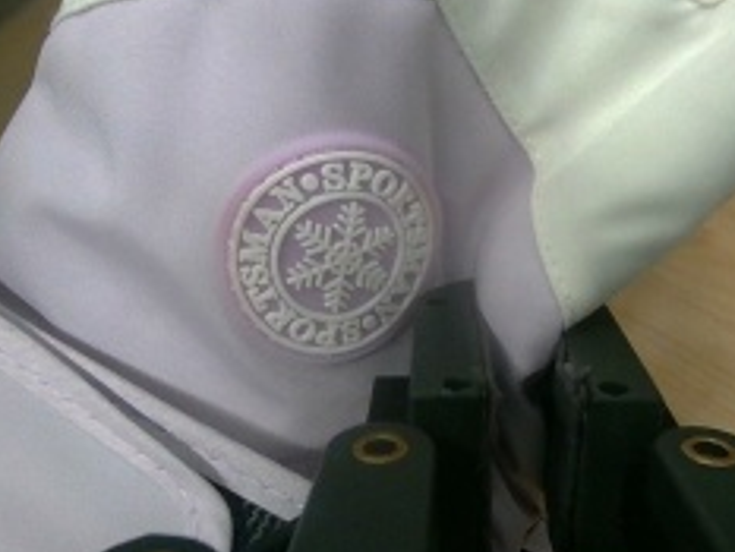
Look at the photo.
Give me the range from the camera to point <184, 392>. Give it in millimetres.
~93 mm.
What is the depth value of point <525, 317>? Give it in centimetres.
~9.0 cm.
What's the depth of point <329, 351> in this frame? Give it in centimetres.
~9.4 cm.
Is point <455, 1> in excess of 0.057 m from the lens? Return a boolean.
True
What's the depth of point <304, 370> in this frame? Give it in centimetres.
~9.4 cm.
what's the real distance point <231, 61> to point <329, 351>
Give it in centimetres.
~3.8 cm.
